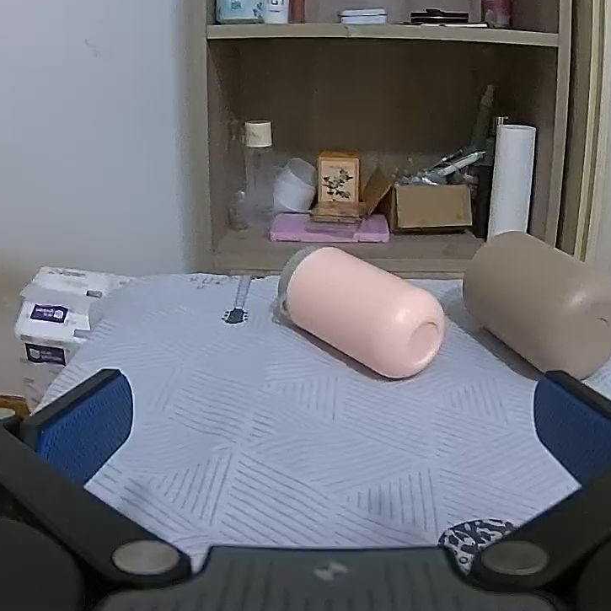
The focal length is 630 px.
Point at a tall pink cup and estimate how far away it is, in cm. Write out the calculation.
Location: (372, 314)
Edges: (340, 351), (381, 269)
Size in pixels = sqrt((381 - 340)^2 + (351 - 269)^2) = 92 px
Physical size ≈ 5.7 cm
Depth = focal length * physical size / size in pixels = 630 * 5.7 / 92 = 39.0 cm
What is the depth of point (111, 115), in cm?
112.1
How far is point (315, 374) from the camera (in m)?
0.383
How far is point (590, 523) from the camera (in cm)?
6.4
